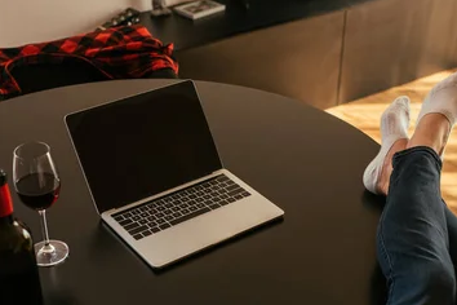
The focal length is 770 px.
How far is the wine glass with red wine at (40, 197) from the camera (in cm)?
126.4
